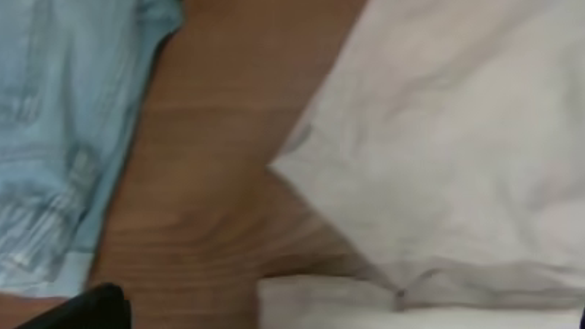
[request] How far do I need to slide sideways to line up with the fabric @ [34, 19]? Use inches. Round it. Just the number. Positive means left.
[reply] +10
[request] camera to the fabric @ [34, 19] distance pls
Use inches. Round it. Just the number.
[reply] 14
